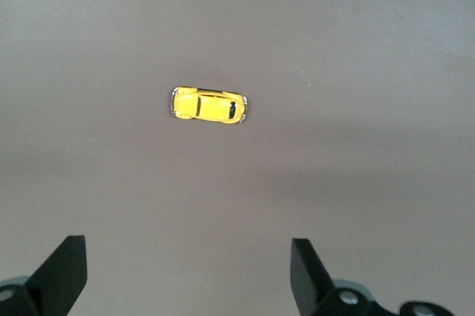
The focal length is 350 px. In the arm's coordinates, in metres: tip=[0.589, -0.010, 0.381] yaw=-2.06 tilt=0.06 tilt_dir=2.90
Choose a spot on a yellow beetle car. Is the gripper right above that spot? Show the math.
Yellow beetle car: pixel (192, 103)
Where the gripper would land: (201, 117)
Gap right in the picture ≈ -0.012 m
Gap up in the picture ≈ 0.021 m
Picture right, in the arm's axes = (cos(yaw), sin(yaw)) = (cos(-2.06), sin(-2.06)) = (-0.470, -0.883)
Picture up, in the arm's axes = (-sin(yaw), cos(yaw)) = (0.883, -0.470)
Move = gap right × picture right + gap up × picture up = -0.012 × (-0.470, -0.883) + 0.021 × (0.883, -0.470) = (0.024, 0.001) m
New position = tip + move = (0.589, -0.010) + (0.024, 0.001) = (0.613, -0.009) m
Distance to move = √(0.024² + 0.001²) = 0.024 m
Lined up (within 0.02 m)? 0.024 ≥ 0.02, so no
